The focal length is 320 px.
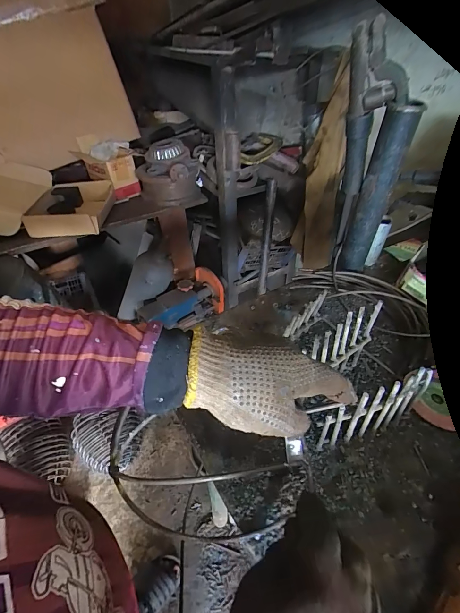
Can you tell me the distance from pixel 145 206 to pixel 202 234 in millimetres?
516

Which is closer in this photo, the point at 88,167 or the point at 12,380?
the point at 12,380

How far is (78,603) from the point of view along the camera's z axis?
0.725 ft

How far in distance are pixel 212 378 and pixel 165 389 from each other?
38 mm

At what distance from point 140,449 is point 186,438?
0.599 ft

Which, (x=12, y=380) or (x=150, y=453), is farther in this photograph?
(x=150, y=453)

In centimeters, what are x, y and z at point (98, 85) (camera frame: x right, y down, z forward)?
(-45.8, -77.4, 110.9)

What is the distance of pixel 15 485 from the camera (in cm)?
24.2

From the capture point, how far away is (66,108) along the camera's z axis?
121.1cm

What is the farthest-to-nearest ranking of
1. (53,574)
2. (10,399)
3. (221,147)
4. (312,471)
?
(221,147) > (312,471) > (10,399) > (53,574)

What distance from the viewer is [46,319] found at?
0.258m

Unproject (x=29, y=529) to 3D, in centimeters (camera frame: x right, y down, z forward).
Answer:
(-14.0, 15.6, 22.8)

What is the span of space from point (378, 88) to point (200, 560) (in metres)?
1.285

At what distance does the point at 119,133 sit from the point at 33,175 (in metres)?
0.357

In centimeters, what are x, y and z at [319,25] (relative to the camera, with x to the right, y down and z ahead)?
(33.9, -106.4, 117.3)

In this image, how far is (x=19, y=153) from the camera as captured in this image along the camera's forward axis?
4.080 feet

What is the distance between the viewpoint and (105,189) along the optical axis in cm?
118.8

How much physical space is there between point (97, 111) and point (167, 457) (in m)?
1.351

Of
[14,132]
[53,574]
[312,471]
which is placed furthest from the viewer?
[14,132]

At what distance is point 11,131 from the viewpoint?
1202 millimetres

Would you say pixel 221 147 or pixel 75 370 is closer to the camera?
pixel 75 370

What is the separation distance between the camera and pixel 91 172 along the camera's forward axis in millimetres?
1226

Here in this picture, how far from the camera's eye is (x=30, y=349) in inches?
9.61
